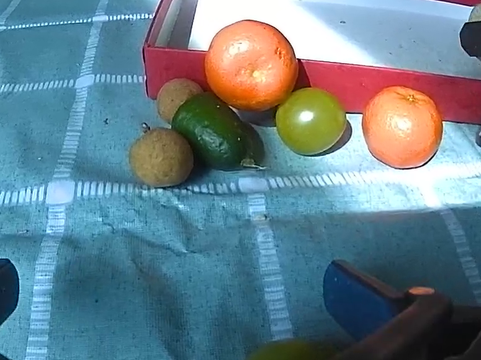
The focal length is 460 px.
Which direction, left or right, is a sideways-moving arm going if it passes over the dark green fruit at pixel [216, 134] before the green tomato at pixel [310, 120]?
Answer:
Right.
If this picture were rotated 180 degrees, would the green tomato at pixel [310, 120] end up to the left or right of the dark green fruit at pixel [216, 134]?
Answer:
Left.
